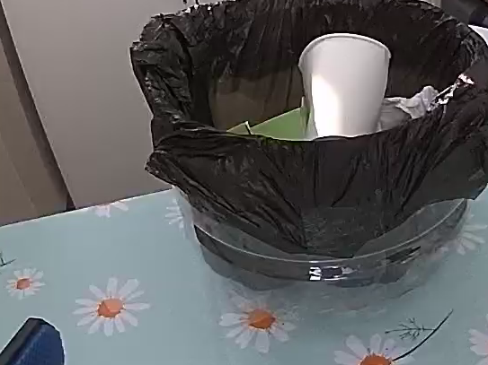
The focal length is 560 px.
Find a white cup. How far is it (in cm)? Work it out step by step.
Pixel: (346, 69)
Endpoints: (304, 86), (386, 82)
Apparent size = sqrt((386 - 304)^2 + (86 - 82)^2) = 82 px
Physical size: about 6.7 cm
Distance = focal length * physical size / apparent size = 560 * 6.7 / 82 = 45.8 cm
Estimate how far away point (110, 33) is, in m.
1.368
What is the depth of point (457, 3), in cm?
120.4
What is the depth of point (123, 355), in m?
0.408
